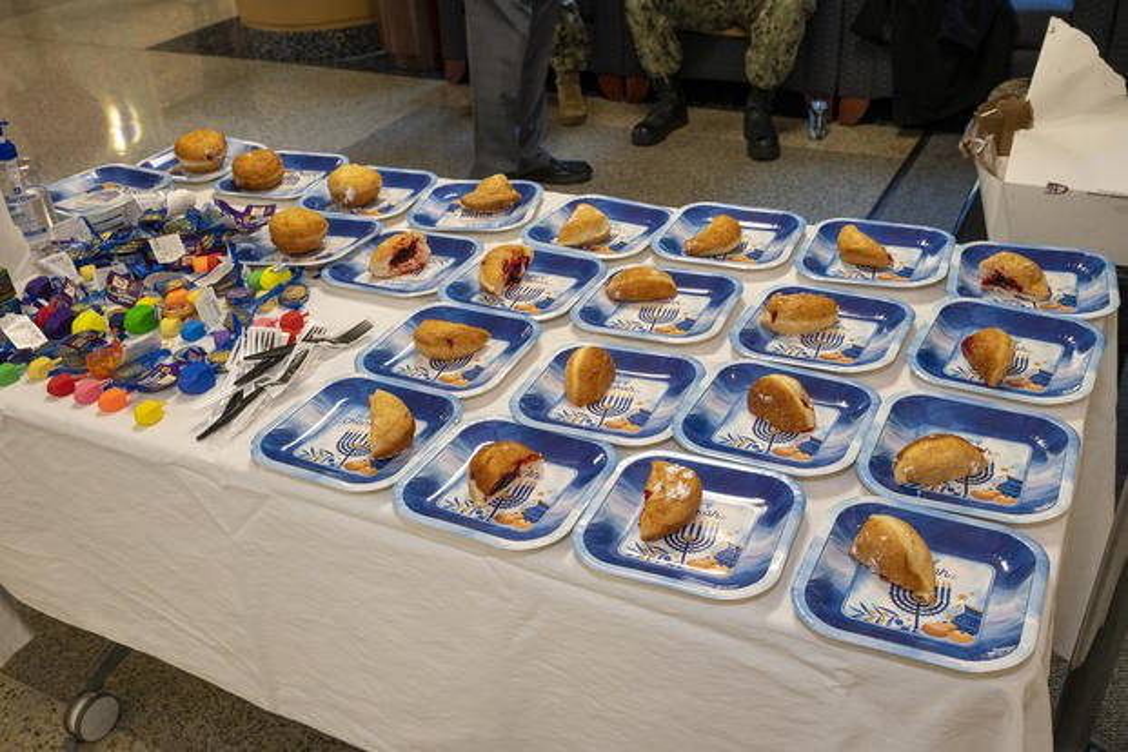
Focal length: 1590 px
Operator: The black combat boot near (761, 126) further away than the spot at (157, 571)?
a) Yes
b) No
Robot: a) Yes
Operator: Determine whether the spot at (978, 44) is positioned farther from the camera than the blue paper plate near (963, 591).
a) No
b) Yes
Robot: b) Yes
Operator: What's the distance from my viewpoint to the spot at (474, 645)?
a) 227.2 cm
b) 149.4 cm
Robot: b) 149.4 cm
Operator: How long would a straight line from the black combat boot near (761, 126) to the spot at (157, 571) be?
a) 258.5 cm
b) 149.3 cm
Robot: a) 258.5 cm
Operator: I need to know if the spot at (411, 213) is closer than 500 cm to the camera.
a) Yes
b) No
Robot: a) Yes
